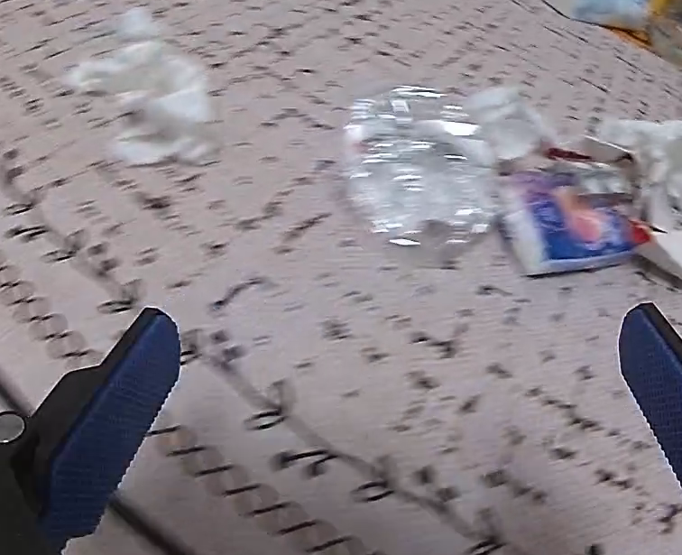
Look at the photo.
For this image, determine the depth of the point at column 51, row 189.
23.3 cm, roughly.
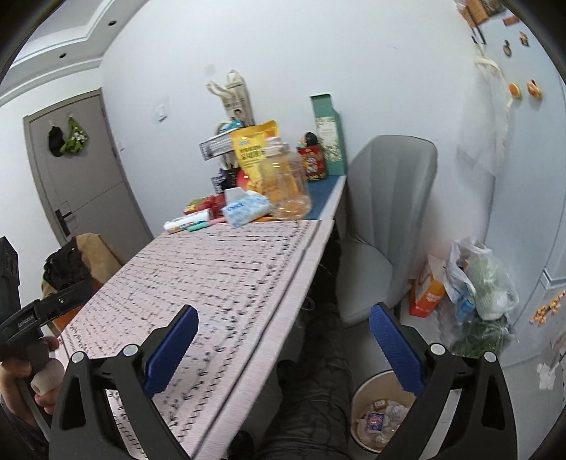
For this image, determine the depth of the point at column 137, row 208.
175.2 cm, roughly.
